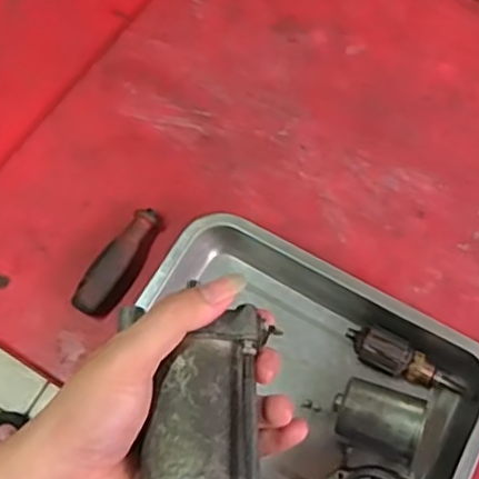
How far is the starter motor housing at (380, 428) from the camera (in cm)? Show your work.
Opposite edges: (333, 406), (422, 436)
True span ≈ 8.0 cm
Apparent span = √((422 − 333)² + (436 − 406)²) = 94 px
Focal length ≈ 710 px
Distance from the camera = focal length × true span / apparent span = 710 × 8.0 / 94 = 60.4 cm
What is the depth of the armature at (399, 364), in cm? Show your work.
Opposite edges: (346, 335), (466, 390)
True span ≈ 11.9 cm
Apparent span = √((466 − 346)² + (390 − 335)²) = 132 px
Distance from the camera = focal length × true span / apparent span = 710 × 11.9 / 132 = 64.0 cm
